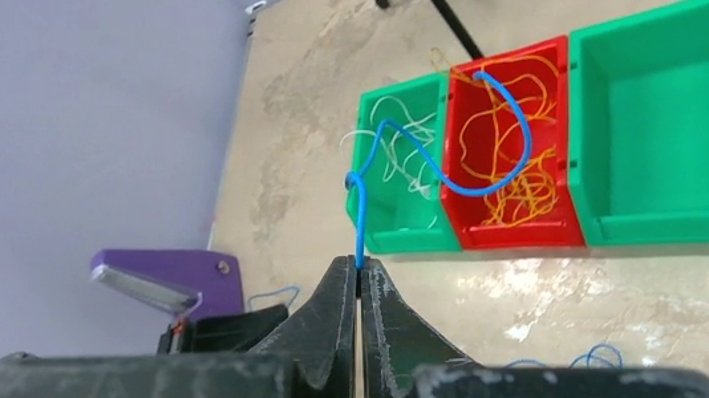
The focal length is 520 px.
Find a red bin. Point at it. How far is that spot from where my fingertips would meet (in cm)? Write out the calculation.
Where the fingertips would meet: pixel (360, 270), depth ~ 14.9 cm
Red bin: pixel (530, 212), depth ~ 48.4 cm
Forward = object depth - fingertip depth = 48.4 - 14.9 = 33.5 cm
Right of the fingertips ~ 15.5 cm
Down from the fingertips ~ -1.2 cm
Distance = sqrt(forward**2 + right**2 + down**2) = sqrt(33.5**2 + 15.5**2 + (-1.2)**2) = 36.9 cm
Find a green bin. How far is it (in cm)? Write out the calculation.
Pixel: (665, 171)
Opposite edges: (659, 7), (666, 242)
Size in pixels = sqrt((666 - 659)**2 + (242 - 7)**2) = 235 px
Actual size ~ 18.2 cm
Depth = focal length * actual size / size in pixels = 520 * 18.2 / 235 = 40.3 cm
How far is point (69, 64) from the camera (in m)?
0.792
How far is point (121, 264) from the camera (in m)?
0.672
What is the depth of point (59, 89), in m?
0.777
